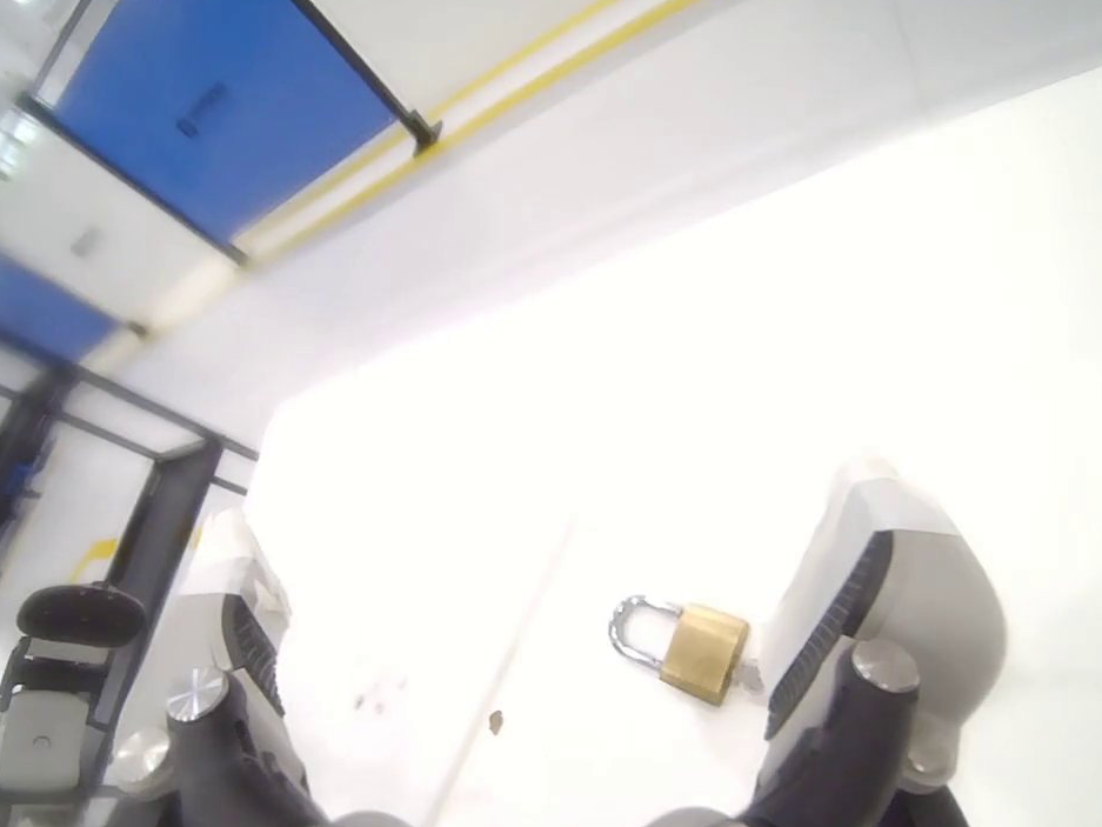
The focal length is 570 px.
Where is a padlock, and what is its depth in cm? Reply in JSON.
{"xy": [708, 640], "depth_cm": 28.8}
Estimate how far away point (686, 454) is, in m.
0.350
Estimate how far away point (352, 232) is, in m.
2.506
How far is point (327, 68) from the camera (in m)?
2.085
